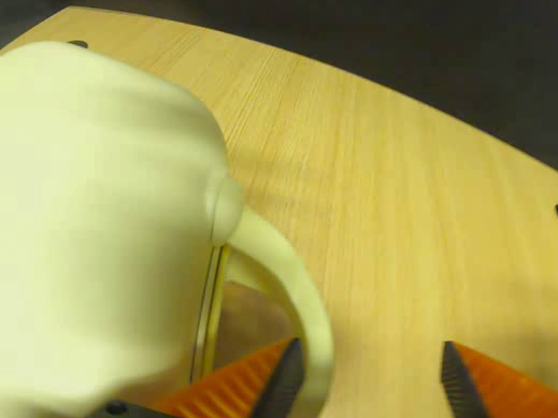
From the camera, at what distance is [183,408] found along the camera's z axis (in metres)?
0.08

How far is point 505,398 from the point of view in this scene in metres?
0.07

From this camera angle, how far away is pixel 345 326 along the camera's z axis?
229 millimetres

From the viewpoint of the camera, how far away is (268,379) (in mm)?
98

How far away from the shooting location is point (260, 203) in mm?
280
